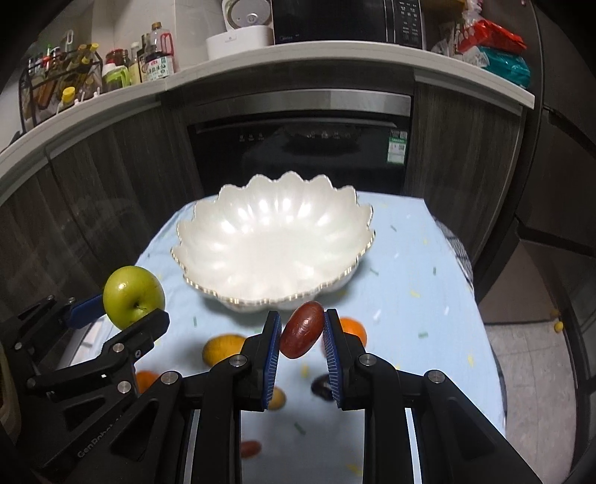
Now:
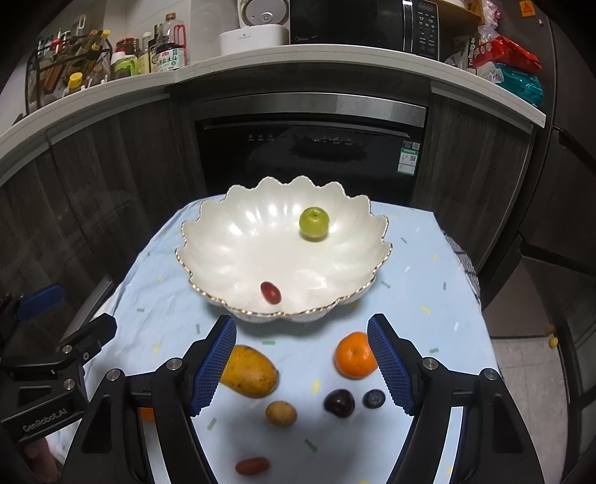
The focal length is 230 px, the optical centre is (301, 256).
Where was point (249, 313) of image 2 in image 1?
[236, 302]
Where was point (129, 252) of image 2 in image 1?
[130, 255]
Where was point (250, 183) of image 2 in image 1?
[242, 182]
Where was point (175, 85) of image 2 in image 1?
[165, 92]
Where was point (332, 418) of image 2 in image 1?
[320, 401]
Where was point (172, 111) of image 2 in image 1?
[165, 117]
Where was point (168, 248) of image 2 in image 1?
[167, 248]
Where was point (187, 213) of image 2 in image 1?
[185, 214]
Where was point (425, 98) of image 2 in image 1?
[410, 86]
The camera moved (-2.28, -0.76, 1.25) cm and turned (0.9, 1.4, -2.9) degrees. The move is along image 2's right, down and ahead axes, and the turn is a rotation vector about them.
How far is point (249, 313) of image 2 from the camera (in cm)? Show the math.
Match in image 1: (236, 302)
Lens distortion: small
Without the rotation = (236, 302) rotated by (-0.9, -1.4, 2.9) degrees = (227, 303)
Disparity in x = 227 − 249 = -22 px
Pixels from centre = 227 − 301 = -74 px
Depth = (focal length × move right − pixels from centre × move ahead) ÷ disparity = (230 × (-2.28) − (-74) × 1.25) ÷ (-22) = (-524.4 − (-92.5)) ÷ (-22) = -431.9 ÷ (-22) = 19.6 cm
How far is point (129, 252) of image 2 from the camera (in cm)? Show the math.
Match in image 1: (130, 255)
Lens distortion: too large to triangulate
Depth ≈ 43.4 cm
